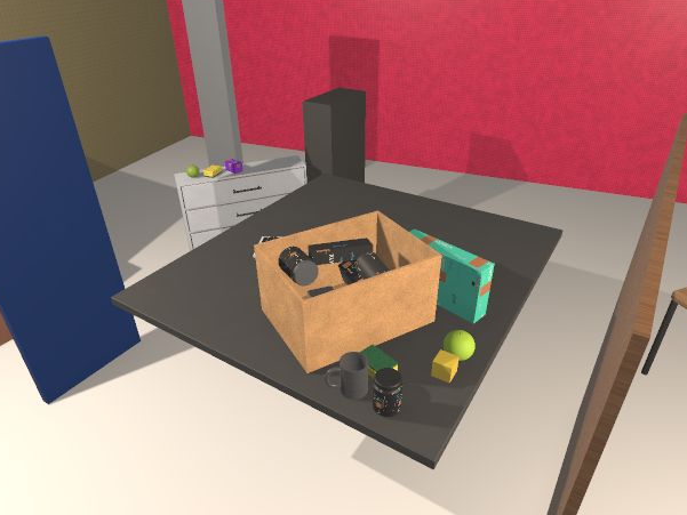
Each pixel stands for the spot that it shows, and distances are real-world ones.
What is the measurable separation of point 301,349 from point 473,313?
1.616ft

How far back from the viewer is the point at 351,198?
2.094 metres

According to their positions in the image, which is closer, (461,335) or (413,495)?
(461,335)

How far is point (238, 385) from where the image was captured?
231.7 cm

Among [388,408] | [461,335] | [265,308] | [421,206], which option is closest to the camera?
[388,408]

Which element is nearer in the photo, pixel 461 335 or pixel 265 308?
pixel 461 335

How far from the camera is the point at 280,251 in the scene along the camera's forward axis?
54.30 inches

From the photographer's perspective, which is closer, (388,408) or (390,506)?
(388,408)

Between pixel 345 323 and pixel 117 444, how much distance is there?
140.0cm

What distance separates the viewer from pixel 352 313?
1.211 metres

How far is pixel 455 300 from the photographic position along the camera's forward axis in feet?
4.589

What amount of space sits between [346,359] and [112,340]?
1.716 m

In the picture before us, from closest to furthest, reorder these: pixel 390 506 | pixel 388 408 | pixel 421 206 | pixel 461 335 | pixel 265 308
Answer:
pixel 388 408 < pixel 461 335 < pixel 265 308 < pixel 390 506 < pixel 421 206

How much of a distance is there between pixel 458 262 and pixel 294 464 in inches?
44.87

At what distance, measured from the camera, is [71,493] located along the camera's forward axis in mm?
1857

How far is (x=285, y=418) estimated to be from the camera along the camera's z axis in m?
2.150

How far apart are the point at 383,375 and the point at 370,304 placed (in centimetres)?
20.2

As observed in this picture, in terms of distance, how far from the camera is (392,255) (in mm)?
1482

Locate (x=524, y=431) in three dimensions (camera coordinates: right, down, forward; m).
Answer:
(0.759, 0.731, 2.082)

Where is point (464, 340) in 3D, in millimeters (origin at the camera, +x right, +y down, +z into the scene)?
(299, 206, 1223)

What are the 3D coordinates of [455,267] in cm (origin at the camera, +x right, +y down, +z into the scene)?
(30.6, 2.8, 135.2)

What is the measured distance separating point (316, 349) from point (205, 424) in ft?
3.854

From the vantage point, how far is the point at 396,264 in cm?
148.0
